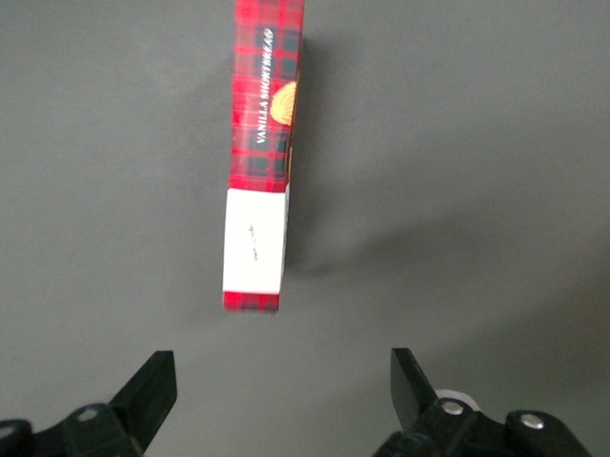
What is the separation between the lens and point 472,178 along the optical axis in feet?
1.158

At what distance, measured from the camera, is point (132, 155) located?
0.338 meters

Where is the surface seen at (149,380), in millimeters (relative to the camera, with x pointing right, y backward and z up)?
(-53, -123, -49)

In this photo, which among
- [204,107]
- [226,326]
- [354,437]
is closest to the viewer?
[204,107]

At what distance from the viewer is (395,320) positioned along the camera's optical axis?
389mm

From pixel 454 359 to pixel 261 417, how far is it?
0.224m

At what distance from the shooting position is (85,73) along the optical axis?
0.319m

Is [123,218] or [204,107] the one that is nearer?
[204,107]

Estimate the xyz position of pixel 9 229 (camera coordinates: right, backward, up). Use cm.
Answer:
(-28.6, -35.2, 0.3)

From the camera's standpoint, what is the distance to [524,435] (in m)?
0.090

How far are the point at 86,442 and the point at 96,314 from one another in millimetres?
331

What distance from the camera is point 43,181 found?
34.1cm

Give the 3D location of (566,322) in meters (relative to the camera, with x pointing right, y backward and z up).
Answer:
(0.280, -0.397, -0.096)

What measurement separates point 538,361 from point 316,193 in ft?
1.022

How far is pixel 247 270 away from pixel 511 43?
30.2cm

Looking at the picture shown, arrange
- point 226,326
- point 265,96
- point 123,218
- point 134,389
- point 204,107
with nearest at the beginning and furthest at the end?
point 134,389
point 265,96
point 204,107
point 123,218
point 226,326

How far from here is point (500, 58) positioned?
32.7 centimetres

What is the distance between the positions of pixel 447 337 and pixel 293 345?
166 millimetres

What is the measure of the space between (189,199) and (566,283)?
0.394 m

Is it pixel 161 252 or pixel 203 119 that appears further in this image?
pixel 161 252

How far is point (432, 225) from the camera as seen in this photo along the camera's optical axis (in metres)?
0.364

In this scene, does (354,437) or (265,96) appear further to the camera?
(354,437)

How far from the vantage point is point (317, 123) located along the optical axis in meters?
0.336
